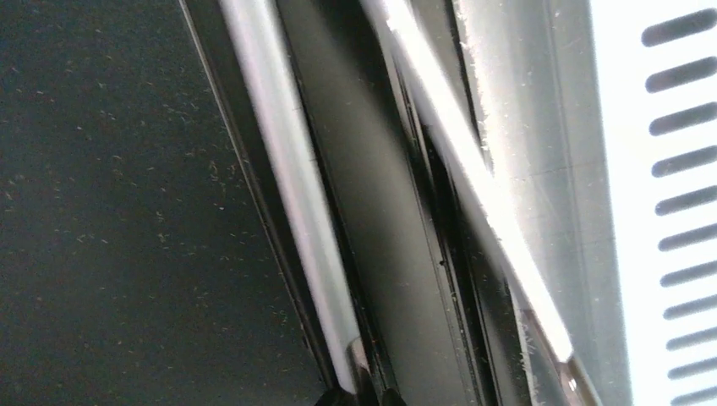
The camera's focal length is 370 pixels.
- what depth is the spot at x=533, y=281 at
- 4 in
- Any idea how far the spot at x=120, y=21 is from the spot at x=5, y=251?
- 3 in
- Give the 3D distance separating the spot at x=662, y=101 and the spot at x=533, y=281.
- 2 in
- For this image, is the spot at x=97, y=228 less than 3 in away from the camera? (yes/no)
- No
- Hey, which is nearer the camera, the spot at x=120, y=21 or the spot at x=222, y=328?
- The spot at x=120, y=21
